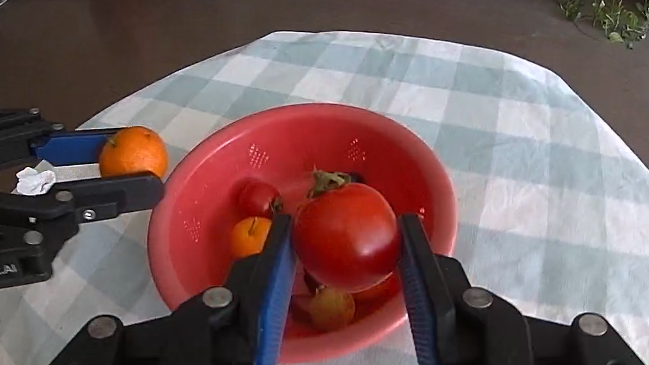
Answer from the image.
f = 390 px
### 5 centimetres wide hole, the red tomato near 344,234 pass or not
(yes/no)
Yes

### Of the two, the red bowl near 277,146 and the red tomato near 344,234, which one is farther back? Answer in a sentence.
The red bowl is the more distant one.

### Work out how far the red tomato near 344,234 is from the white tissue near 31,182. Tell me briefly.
roughly 38.8 centimetres

